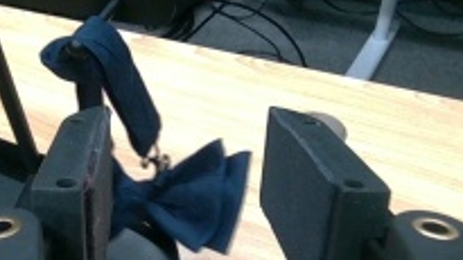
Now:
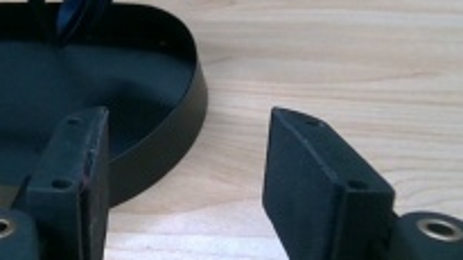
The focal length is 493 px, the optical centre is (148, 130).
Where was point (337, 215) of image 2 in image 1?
on the gripper
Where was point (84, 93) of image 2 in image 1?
out of view
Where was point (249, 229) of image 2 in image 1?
out of view
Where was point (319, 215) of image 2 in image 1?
on the gripper
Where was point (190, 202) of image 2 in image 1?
out of view
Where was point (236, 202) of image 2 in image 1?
out of view
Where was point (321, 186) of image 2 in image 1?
on the gripper
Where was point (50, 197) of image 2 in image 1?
on the gripper
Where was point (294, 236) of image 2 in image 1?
on the gripper
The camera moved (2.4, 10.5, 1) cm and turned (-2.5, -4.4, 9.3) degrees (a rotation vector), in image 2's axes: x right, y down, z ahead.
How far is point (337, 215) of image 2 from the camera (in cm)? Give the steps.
In image 1: it moves with the camera, so can't triangulate
Depth by eye: about 7.4 cm
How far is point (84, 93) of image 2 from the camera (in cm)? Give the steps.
In image 1: out of view, so can't triangulate
Depth by eye: about 32.0 cm
